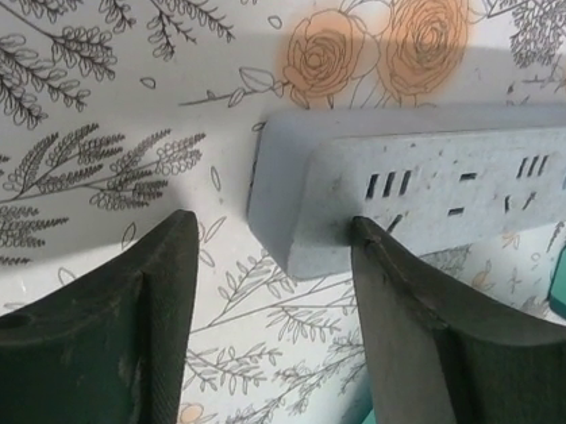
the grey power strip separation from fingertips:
6 cm.
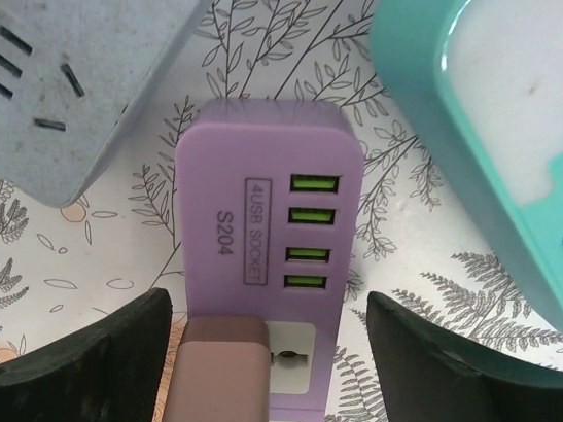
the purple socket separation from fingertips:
5 cm.
